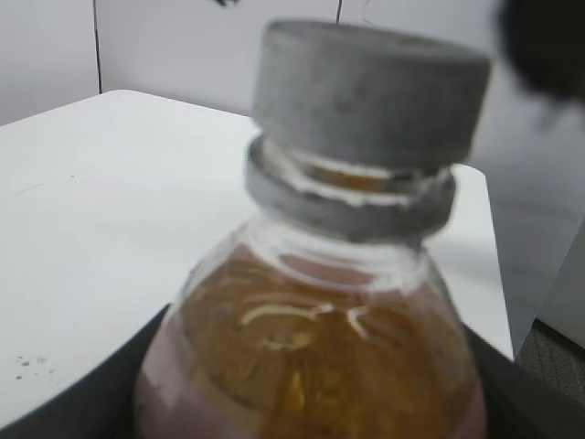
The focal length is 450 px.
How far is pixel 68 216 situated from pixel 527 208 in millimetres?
484

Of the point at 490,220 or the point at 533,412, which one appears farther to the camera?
the point at 490,220

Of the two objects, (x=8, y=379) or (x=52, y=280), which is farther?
(x=52, y=280)

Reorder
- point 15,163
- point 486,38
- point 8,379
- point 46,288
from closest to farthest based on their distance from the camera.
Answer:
1. point 8,379
2. point 46,288
3. point 15,163
4. point 486,38

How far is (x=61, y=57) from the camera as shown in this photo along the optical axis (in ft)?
1.966

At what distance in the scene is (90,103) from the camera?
0.566m

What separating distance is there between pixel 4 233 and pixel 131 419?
308 millimetres

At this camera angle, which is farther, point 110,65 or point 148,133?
point 110,65

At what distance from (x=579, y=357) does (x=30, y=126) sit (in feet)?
3.021

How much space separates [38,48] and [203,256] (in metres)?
0.429

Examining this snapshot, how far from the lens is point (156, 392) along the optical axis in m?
0.076

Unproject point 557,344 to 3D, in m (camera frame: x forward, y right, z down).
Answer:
(0.818, 0.477, 0.252)

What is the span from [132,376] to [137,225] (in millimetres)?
291

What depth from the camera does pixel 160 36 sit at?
59.3cm

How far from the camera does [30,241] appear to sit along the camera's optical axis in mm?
319

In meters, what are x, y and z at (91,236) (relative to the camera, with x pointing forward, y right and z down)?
(0.334, -0.148, 0.023)

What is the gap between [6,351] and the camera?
0.237 metres

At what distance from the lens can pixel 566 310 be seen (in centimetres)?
75.2

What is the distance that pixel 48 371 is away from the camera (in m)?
0.230

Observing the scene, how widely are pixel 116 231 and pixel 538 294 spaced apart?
0.509m

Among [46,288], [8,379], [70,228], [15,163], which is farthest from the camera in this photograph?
[15,163]

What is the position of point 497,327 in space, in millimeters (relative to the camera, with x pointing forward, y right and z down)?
(305, 138, 83)

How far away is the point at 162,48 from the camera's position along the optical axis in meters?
0.600
